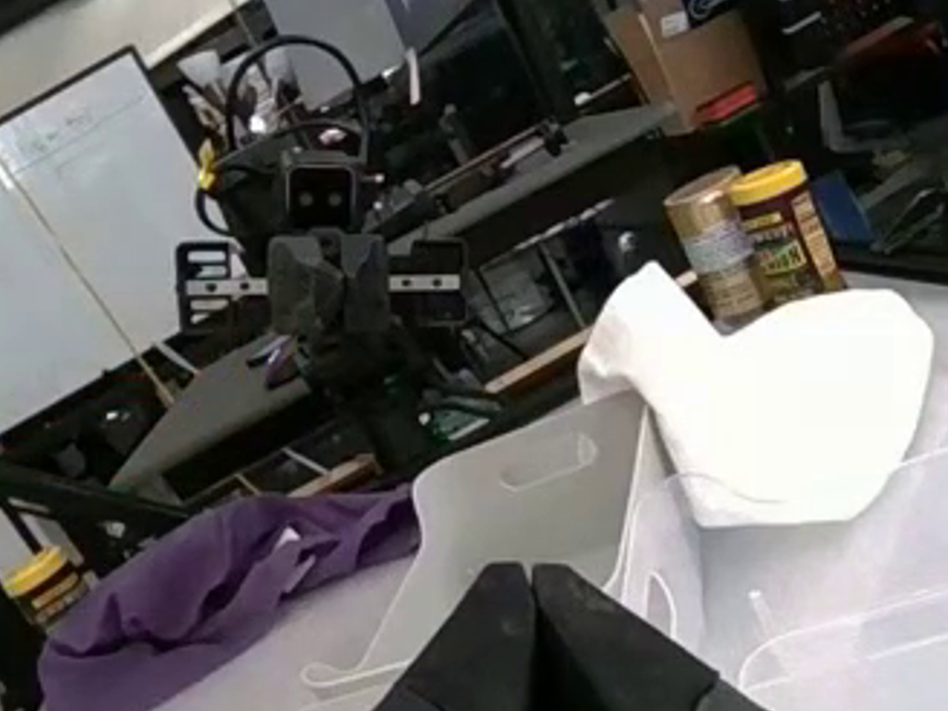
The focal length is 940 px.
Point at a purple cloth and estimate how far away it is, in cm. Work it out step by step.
Position in the image: (183, 608)
Edges: (45, 691), (369, 495)
Apparent span = √((369 − 45)² + (691 − 495)²) = 379 px
Real span ≈ 26.5 cm
Distance = focal length × real span / apparent span = 940 × 26.5 / 379 = 65.7 cm
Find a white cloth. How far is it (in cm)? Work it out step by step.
Position in the image: (787, 400)
Edges: (583, 384), (915, 424)
Apparent span = √((915 − 583)² + (424 − 384)²) = 334 px
Real span ≈ 16.6 cm
Distance = focal length × real span / apparent span = 940 × 16.6 / 334 = 46.7 cm
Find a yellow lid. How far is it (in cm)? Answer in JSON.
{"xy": [781, 177], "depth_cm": 62.7}
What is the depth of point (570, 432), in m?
0.505
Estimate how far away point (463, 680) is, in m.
0.075
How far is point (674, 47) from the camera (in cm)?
240.7
